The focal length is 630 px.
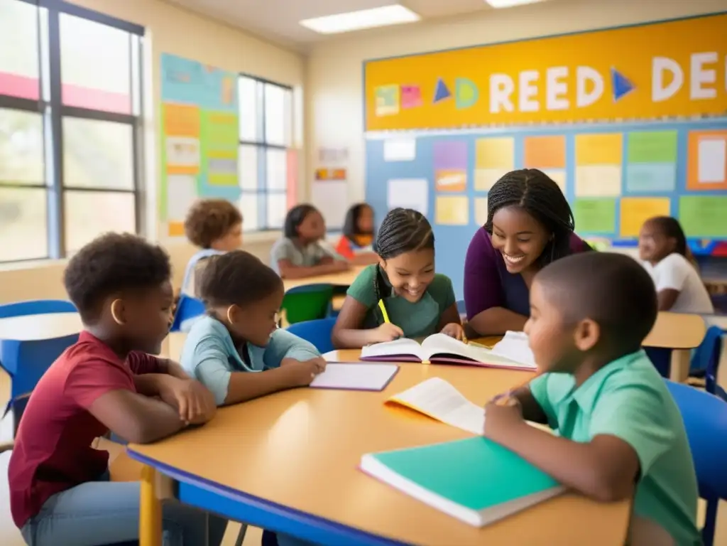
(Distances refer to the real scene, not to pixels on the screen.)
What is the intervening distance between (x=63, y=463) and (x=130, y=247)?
18.1 inches

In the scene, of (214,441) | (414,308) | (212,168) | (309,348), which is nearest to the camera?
(214,441)

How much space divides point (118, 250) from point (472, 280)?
3.93 feet

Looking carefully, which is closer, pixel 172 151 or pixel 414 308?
pixel 414 308

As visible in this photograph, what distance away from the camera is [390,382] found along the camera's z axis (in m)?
1.44

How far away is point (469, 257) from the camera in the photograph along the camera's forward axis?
2.13 meters

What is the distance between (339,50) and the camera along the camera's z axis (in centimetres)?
659

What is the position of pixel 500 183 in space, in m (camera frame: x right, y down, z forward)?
(0.41, -0.27, 1.91)

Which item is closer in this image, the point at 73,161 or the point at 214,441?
the point at 214,441

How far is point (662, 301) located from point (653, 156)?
231cm

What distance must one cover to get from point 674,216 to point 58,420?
4.98m

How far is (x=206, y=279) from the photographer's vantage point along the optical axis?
1473 mm

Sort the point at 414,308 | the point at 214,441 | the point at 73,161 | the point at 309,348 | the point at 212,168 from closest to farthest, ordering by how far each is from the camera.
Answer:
the point at 214,441 → the point at 309,348 → the point at 414,308 → the point at 73,161 → the point at 212,168

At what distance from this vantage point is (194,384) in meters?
1.21

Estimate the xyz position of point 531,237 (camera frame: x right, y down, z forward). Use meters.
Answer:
(0.49, -0.10, 1.83)

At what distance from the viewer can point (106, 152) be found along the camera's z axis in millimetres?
5004

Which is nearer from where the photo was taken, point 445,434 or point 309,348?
point 445,434

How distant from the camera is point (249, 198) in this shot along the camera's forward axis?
6328 mm

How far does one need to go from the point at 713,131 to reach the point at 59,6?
16.2 feet

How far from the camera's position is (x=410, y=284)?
6.24ft

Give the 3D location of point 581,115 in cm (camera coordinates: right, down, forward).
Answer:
(186, -134, 534)

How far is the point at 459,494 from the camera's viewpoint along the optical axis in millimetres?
825

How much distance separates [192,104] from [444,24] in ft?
8.02
